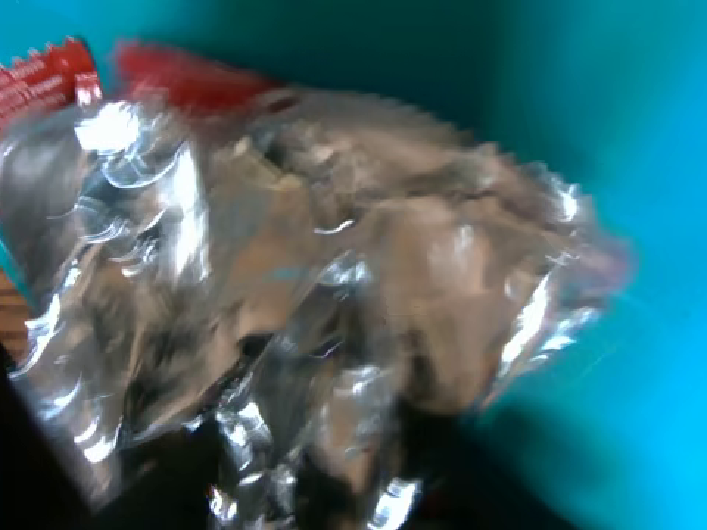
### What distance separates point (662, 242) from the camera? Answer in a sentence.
Point (662, 242) sits about 0.086 metres away.

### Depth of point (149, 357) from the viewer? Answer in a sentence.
It's 0.075 metres away.

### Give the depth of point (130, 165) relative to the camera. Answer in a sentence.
Point (130, 165) sits about 0.071 metres away.

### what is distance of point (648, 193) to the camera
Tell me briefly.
0.083 metres.

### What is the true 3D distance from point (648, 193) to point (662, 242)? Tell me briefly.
0.010 metres or so.

